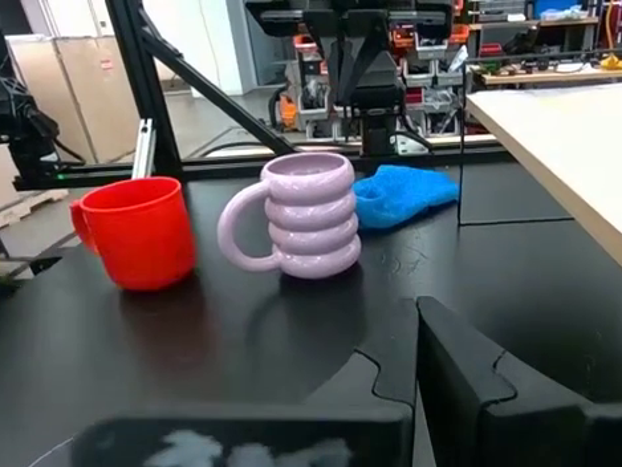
Depth-wise, along the approach, the lilac mug at column 304, row 186 lies in front of the fingers by 26.6 cm.
For the fingertips to be even with the blue cloth at column 406, row 190, the arm must advance 44.0 cm.
Counting only the direction the gripper points, the red mug at column 129, row 214 is ahead of the jaw tips by 25.8 cm.
